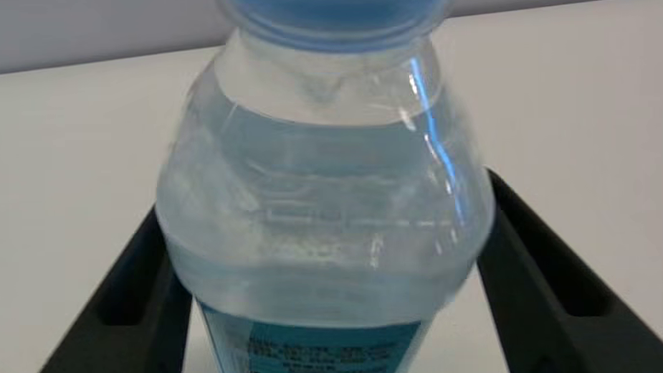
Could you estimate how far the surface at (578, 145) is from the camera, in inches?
Estimated at 12 in.
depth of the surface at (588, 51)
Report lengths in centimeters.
38 cm or so.
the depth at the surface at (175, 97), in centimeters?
That's 30 cm.
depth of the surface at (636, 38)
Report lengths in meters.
The camera is 0.39 m from the surface at (636, 38).
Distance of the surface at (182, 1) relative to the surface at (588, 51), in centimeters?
Just about 31 cm.
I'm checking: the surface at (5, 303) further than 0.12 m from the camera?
yep
